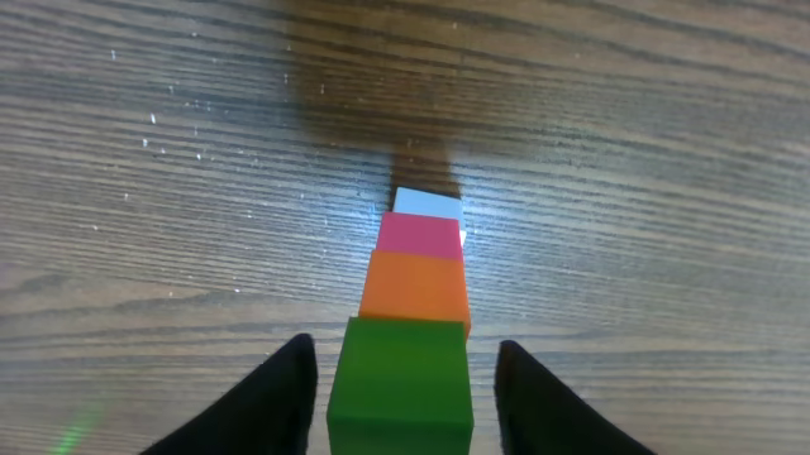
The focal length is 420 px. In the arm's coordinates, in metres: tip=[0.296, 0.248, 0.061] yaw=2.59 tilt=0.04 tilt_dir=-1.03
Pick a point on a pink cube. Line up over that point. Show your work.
Pink cube: pixel (420, 236)
Going straight down, the gripper lands at: (414, 219)
Gap right in the picture ≈ 0.004 m
Gap up in the picture ≈ 0.015 m (measured parallel to the ground, though from here the point appears below the landing spot)
Picture right, in the arm's axes = (cos(yaw), sin(yaw)) = (cos(2.59), sin(2.59)) = (-0.852, 0.524)
Picture up, in the arm's axes = (-sin(yaw), cos(yaw)) = (-0.524, -0.852)
Move = gap right × picture right + gap up × picture up = 0.004 × (-0.852, 0.524) + 0.015 × (-0.524, -0.852) = (-0.011, -0.011) m
Target = tip + move = (0.296, 0.248) + (-0.011, -0.011) = (0.285, 0.237) m
Length of the move = √((-0.011)² + (-0.011)²) = 0.016 m
Lined up before the move (within 0.02 m)? 0.016 < 0.02, so yes
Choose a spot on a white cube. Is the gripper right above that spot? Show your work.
White cube: pixel (429, 204)
Going straight down, the gripper lands at: (414, 219)
Gap right in the picture ≈ 0.006 m
Gap up in the picture ≈ 0.009 m
Picture right, in the arm's axes = (cos(yaw), sin(yaw)) = (cos(2.59), sin(2.59)) = (-0.852, 0.524)
Picture up, in the arm's axes = (-sin(yaw), cos(yaw)) = (-0.524, -0.852)
Move = gap right × picture right + gap up × picture up = 0.006 × (-0.852, 0.524) + 0.009 × (-0.524, -0.852) = (-0.010, -0.005) m
Target = tip + move = (0.296, 0.248) + (-0.010, -0.005) = (0.286, 0.243) m
Length of the move = √((-0.010)² + (-0.005)²) = 0.011 m
Lined up (within 0.02 m)? 0.011 < 0.02, so yes
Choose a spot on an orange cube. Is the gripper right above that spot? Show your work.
Orange cube: pixel (417, 290)
Going straight down, the gripper lands at: (414, 219)
Gap right in the picture ≈ 0.002 m
Gap up in the picture ≈ 0.013 m (measured parallel to the ground, though from here the point appears below the landing spot)
Picture right, in the arm's axes = (cos(yaw), sin(yaw)) = (cos(2.59), sin(2.59)) = (-0.852, 0.524)
Picture up, in the arm's axes = (-sin(yaw), cos(yaw)) = (-0.524, -0.852)
Move = gap right × picture right + gap up × picture up = 0.002 × (-0.852, 0.524) + 0.013 × (-0.524, -0.852) = (-0.009, -0.010) m
Target = tip + move = (0.296, 0.248) + (-0.009, -0.010) = (0.287, 0.238) m
Length of the move = √((-0.009)² + (-0.010)²) = 0.013 m
Lined up (within 0.02 m)? 0.013 < 0.02, so yes
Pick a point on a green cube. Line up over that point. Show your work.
Green cube: pixel (403, 384)
Going straight down, the gripper lands at: (414, 219)
Gap right in the picture ≈ 0.001 m
Gap up in the picture ≈ 0.011 m (measured parallel to the ground, though from here the point appears below the landing spot)
Picture right, in the arm's axes = (cos(yaw), sin(yaw)) = (cos(2.59), sin(2.59)) = (-0.852, 0.524)
Picture up, in the arm's axes = (-sin(yaw), cos(yaw)) = (-0.524, -0.852)
Move = gap right × picture right + gap up × picture up = 0.001 × (-0.852, 0.524) + 0.011 × (-0.524, -0.852) = (-0.007, -0.009) m
Target = tip + move = (0.296, 0.248) + (-0.007, -0.009) = (0.289, 0.239) m
Length of the move = √((-0.007)² + (-0.009)²) = 0.011 m
Lined up before the move (within 0.02 m)? 0.011 < 0.02, so yes
